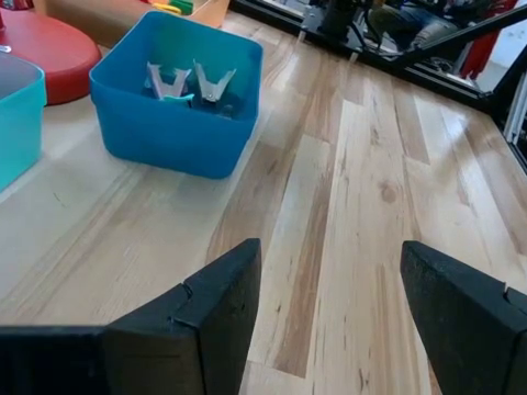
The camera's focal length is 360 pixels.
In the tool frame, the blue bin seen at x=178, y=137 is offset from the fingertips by 108 millimeters to the left, 7 millimeters up and 184 millimeters forward.
